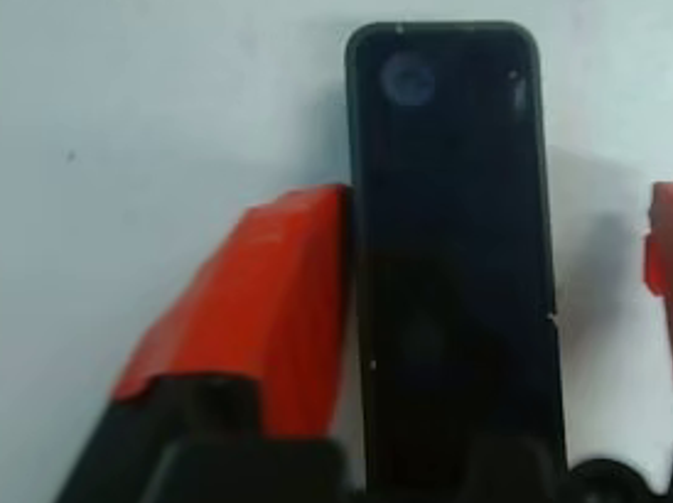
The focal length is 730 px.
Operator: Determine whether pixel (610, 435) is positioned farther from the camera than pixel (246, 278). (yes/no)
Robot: yes
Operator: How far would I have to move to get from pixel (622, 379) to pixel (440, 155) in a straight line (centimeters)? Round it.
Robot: about 5 cm
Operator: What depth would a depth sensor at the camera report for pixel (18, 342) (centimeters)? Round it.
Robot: about 11 cm
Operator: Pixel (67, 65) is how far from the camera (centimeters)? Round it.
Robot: about 12 cm
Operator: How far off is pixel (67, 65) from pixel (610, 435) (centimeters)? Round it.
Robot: about 10 cm
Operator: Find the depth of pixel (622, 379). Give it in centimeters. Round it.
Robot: about 11 cm
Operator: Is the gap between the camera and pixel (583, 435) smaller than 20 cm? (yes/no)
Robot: yes
